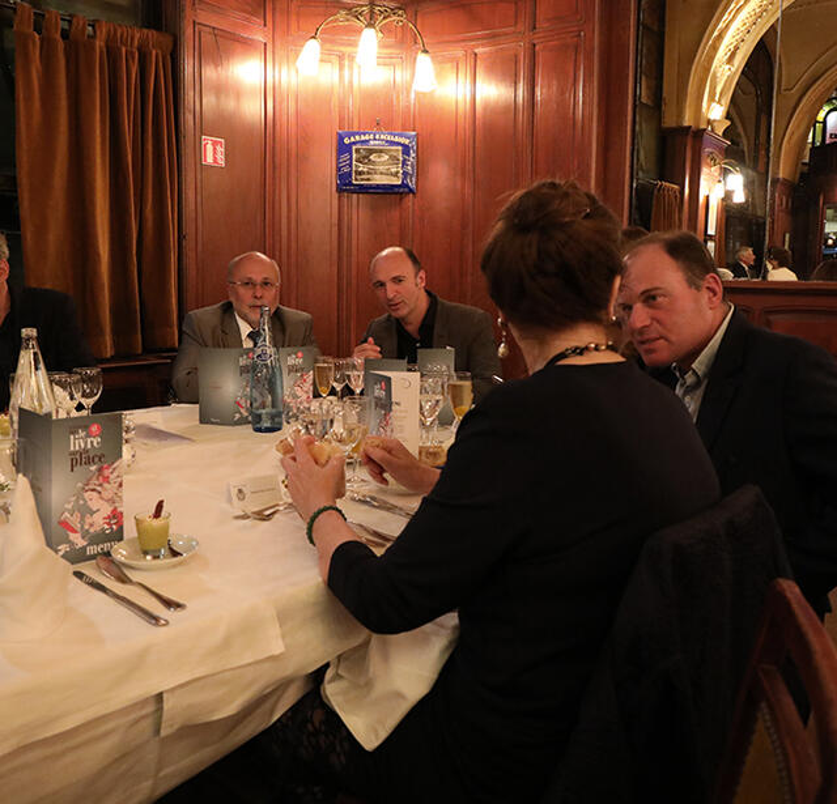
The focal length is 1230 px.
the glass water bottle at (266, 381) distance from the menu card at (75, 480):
110 centimeters
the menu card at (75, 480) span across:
14 centimeters
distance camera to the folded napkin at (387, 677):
183 centimeters
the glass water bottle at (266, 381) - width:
7 centimeters
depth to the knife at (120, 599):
172 centimeters
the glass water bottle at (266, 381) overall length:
29 centimeters
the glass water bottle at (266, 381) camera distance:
291 centimeters
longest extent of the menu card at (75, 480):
21 centimeters
